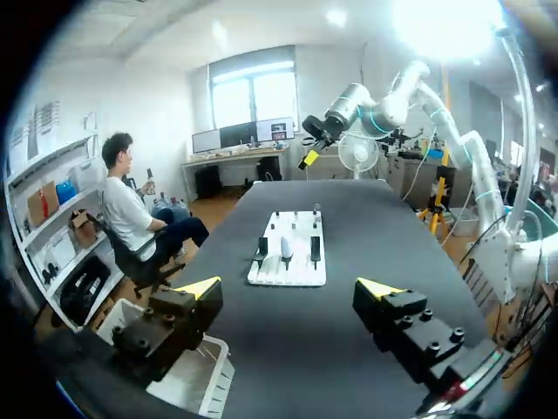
the spot at pixel x=261, y=192 ↔ the spot at pixel x=185, y=244 distance (mm): 1474
proximity winner the spot at pixel x=268, y=167 vs the spot at pixel x=342, y=229: spot at pixel x=342, y=229
the spot at pixel x=261, y=192 camera distance (mm): 818
